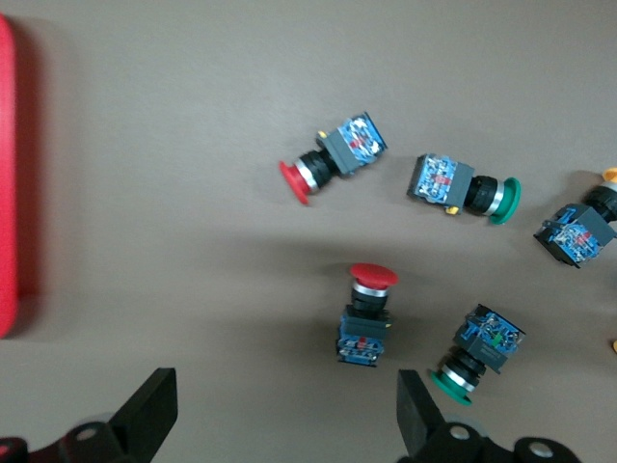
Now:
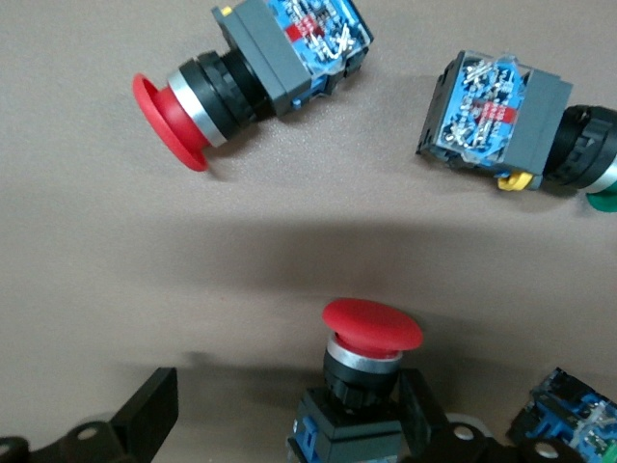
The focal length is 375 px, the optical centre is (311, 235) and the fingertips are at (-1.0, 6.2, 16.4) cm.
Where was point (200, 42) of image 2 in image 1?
[306, 145]
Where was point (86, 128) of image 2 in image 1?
[242, 180]
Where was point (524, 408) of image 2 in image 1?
[462, 325]
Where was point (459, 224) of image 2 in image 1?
[427, 229]
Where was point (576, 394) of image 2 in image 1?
[484, 313]
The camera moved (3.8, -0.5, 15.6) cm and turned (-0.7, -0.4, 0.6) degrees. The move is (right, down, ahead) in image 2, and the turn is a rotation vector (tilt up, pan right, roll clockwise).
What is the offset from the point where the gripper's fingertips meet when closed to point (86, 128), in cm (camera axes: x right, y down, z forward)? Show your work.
In image 1: (242, 180)
Lens distortion: small
Corrected for the turn = (242, 180) rotated by (0.7, 0.4, -0.6) degrees = (244, 176)
Parallax in x = 244 - 86 = 158 px
Pixels from centre = 244 - 311 = -67 px
Depth = (focal length * move right - pixels from centre * move ahead) / parallax = (375 * 3.8 - (-67) * 15.6) / 158 = (1425 - (-1045.2)) / 158 = 2470.2 / 158 = 15.6 cm
Right of the camera = (x - centre x) * depth / focal length = (86 - 311) * 15.6 / 375 = -9.4 cm
Down from the camera = (y - centre y) * depth / focal length = (128 - 235) * 15.6 / 375 = -4.5 cm
Offset = (right, down, depth) - fingertips = (-9.4, -4.5, 15.6) - (-1.0, 6.2, 16.4) = (-8.4, -10.7, -0.8) cm
Would the fingertips close on that exact spot? no
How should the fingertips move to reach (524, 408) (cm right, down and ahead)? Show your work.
In image 1: (462, 325)
Lens distortion: small
Corrected for the turn = (462, 325) rotated by (0.7, 0.4, -0.6) degrees = (466, 319)
Parallax in y = 319 - 408 = -89 px
Pixels from centre = 319 - 235 = 84 px
Depth = (focal length * move down - pixels from centre * move ahead) / parallax = (375 * (-0.5) - 84 * 15.6) / (-89) = (-187.5 - 1310.4) / (-89) = -1497.9 / (-89) = 16.8 cm
Right of the camera = (x - centre x) * depth / focal length = (524 - 311) * 16.8 / 375 = 9.5 cm
Down from the camera = (y - centre y) * depth / focal length = (408 - 235) * 16.8 / 375 = 7.8 cm
Offset = (right, down, depth) - fingertips = (9.5, 7.8, 16.8) - (-1.0, 6.2, 16.4) = (10.5, 1.6, 0.4) cm
Would the fingertips close on that exact spot? no
